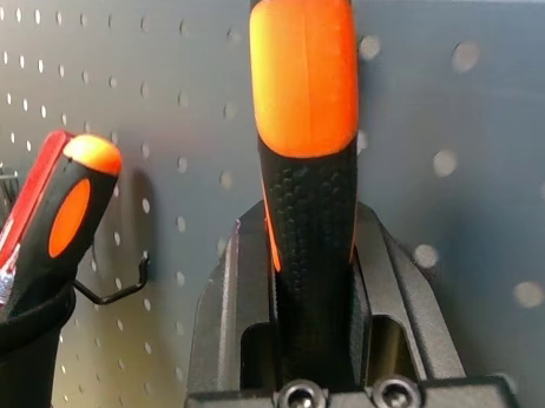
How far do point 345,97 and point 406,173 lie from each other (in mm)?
53

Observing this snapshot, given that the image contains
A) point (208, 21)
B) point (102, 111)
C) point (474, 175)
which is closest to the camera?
point (474, 175)

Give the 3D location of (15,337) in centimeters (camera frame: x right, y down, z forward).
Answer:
(-9.6, 5.0, 17.4)

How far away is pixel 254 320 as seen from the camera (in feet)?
0.28

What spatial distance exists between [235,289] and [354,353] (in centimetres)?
2.8

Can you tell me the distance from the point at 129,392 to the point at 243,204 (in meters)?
0.15

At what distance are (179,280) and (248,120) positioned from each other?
0.08 meters

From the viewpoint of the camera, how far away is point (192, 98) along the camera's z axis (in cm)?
17.5

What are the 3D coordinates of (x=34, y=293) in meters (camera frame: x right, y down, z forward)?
(-0.094, 0.035, 0.184)

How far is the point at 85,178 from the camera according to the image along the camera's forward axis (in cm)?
18.2

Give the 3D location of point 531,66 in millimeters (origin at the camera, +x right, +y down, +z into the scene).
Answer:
(56, -30, 97)

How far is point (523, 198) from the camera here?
10.4 cm

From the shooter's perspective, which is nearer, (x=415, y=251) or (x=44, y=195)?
(x=415, y=251)

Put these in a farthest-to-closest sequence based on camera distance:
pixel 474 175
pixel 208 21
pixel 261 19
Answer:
pixel 208 21
pixel 474 175
pixel 261 19

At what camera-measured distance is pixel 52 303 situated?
186 millimetres

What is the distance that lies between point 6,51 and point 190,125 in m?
0.18

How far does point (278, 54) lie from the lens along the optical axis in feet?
0.24

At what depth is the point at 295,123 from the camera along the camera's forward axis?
2.96 inches

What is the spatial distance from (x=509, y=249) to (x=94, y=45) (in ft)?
0.64

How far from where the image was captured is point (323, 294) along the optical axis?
0.09 metres

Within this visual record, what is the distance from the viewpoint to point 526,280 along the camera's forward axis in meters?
0.11

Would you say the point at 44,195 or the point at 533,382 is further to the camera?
the point at 44,195

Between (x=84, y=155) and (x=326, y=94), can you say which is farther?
(x=84, y=155)
